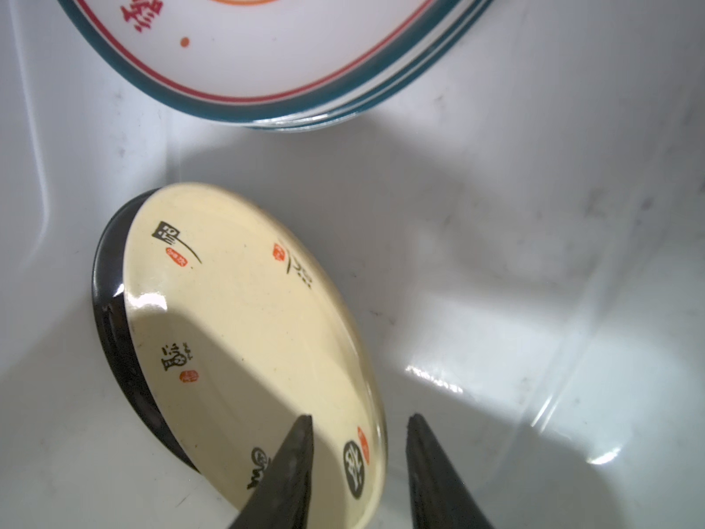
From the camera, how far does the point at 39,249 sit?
0.15 meters

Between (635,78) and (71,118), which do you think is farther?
(71,118)

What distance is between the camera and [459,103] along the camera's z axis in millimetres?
100

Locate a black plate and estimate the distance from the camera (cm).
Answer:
(111, 293), 16.3 cm

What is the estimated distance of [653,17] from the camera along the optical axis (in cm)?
7.8

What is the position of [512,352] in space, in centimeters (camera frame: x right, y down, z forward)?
(6.5, 3.3, 11.8)

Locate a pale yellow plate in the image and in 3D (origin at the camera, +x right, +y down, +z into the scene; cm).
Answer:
(250, 329), at (-4.8, 2.9, 14.3)

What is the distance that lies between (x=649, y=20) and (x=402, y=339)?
0.410 feet

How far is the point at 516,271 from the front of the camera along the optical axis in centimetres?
10.9

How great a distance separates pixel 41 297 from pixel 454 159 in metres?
0.21

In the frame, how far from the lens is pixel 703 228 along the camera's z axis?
0.283 feet

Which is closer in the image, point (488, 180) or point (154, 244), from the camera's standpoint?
point (488, 180)

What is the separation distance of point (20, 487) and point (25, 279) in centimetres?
9.8

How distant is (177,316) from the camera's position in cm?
15.6

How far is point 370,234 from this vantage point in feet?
0.41

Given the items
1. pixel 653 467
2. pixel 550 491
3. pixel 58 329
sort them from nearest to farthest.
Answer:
pixel 653 467, pixel 550 491, pixel 58 329

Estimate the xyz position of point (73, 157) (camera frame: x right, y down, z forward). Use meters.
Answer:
(-0.135, -0.049, 0.147)

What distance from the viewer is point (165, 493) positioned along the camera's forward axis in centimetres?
16.7

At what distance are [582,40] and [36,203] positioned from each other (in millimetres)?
226
